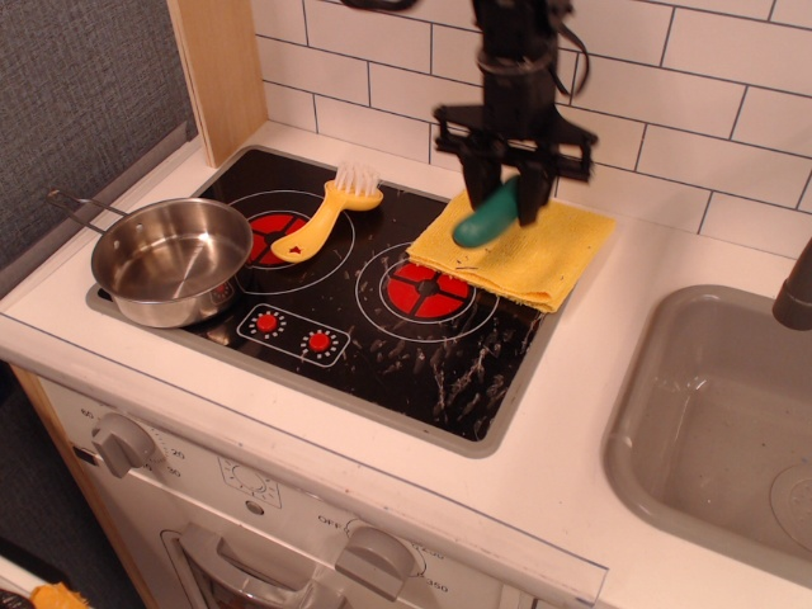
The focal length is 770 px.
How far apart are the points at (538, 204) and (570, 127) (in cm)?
5.0
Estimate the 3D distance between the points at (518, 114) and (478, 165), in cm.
4.6
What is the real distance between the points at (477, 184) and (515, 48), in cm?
9.7
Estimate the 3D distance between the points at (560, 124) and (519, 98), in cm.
3.6
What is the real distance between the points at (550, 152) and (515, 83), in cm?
4.9
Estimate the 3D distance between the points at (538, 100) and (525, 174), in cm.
4.3
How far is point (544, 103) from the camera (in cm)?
45.9
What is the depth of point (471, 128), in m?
0.478
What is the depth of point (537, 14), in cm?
40.4
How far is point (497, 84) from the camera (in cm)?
43.2
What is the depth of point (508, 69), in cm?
41.5
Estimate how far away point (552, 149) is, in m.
0.456
